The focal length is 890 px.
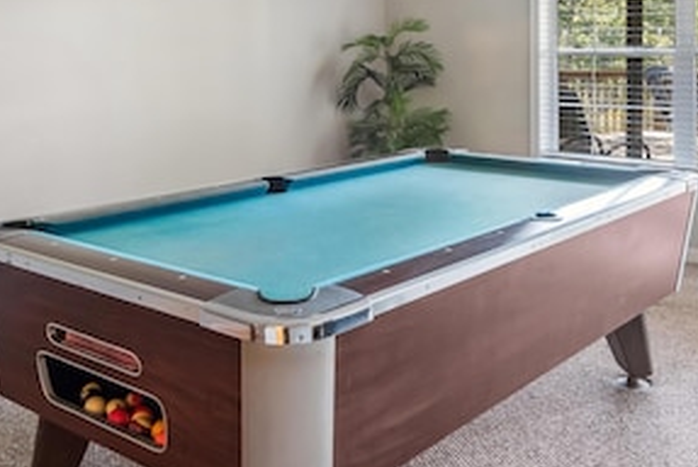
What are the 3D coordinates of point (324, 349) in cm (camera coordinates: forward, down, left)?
(173, 22, 5)

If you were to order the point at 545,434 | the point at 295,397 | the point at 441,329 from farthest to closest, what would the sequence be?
the point at 545,434 → the point at 441,329 → the point at 295,397

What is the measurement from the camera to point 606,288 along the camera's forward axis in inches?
112

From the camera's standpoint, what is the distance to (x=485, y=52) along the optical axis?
608 centimetres

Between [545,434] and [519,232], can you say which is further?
[545,434]

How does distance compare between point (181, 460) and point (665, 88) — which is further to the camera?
point (665, 88)

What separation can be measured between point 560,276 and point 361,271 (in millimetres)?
737

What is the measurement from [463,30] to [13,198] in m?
3.26

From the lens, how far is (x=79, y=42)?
459 cm

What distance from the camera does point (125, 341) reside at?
6.52ft

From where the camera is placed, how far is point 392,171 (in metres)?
3.78

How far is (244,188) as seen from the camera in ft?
10.4

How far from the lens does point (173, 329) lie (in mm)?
1867

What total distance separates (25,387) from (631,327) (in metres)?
2.20

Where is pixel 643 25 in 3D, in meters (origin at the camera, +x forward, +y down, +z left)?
(5.49, -1.30, -1.84)

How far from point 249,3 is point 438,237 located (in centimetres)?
339

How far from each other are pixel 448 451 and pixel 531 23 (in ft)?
12.0

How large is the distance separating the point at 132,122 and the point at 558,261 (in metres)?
3.05

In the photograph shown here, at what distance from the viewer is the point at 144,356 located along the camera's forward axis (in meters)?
1.96

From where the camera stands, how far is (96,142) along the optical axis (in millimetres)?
4734

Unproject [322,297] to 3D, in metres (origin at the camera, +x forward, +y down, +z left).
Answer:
(1.81, 0.13, 0.05)

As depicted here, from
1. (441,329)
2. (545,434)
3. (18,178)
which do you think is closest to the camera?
(441,329)

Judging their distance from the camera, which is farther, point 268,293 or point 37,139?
point 37,139
